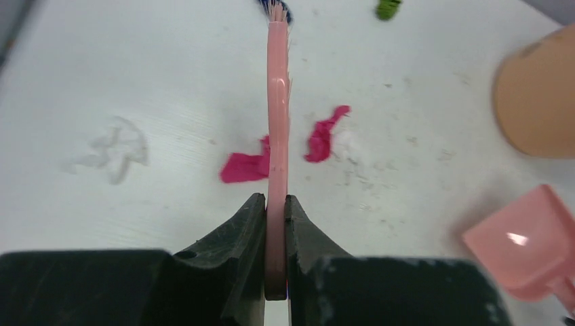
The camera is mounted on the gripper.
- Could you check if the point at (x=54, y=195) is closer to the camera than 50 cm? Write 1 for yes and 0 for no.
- 1
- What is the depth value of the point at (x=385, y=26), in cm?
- 46.3 cm.
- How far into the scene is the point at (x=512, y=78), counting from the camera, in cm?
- 47.6 cm.
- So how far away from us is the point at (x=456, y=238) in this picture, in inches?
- 18.7 in.
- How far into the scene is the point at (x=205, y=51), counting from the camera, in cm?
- 38.1 cm.
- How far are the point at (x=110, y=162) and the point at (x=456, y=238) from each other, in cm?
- 51.7 cm.
